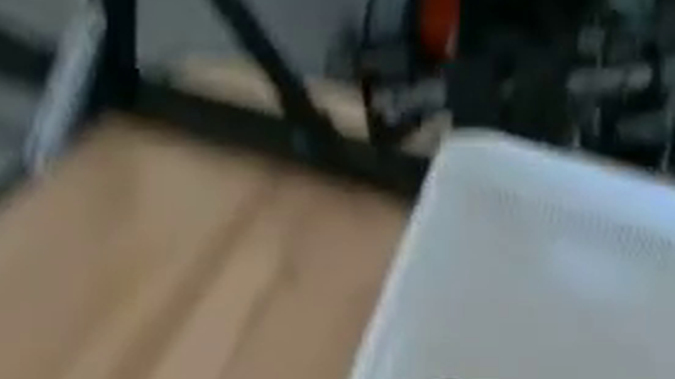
**Question:** depth from camera for pixel (475,74)
A rough figure will do.
**Answer:** 48 centimetres

**Question:** Pixel (659,304) or pixel (233,143), which one's closer?
**Answer:** pixel (659,304)

**Question:** Estimate the distance from the camera to pixel (157,96). A rough figure will do.
**Answer:** 75 centimetres

**Question:** At what distance from the camera does pixel (42,319) appear? A rough figure will do.
**Answer:** 52 centimetres

**Question:** Pixel (18,350) — depth? A rough figure will do.
**Answer:** 49 centimetres

**Question:** From the camera, how far is pixel (385,209)? A rough figure will do.
**Answer:** 68 centimetres

**Question:** Report the point-to-point distance between pixel (659,304) and pixel (233,143). A rough figure will do.
**Answer:** 44 centimetres

